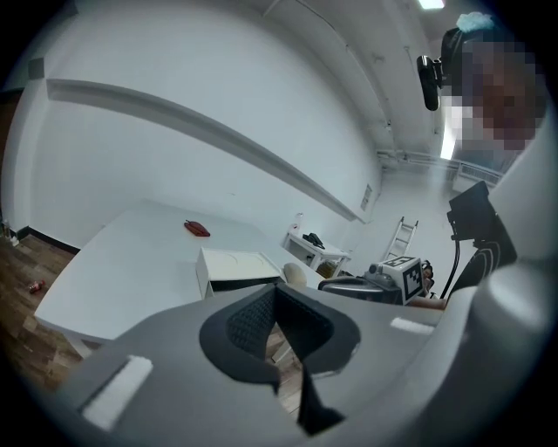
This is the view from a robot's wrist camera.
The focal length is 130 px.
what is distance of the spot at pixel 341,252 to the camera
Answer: approx. 1.72 meters
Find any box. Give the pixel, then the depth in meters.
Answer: 231,261, 0.38 meters
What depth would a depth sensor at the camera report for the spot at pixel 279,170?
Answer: approx. 1.39 meters
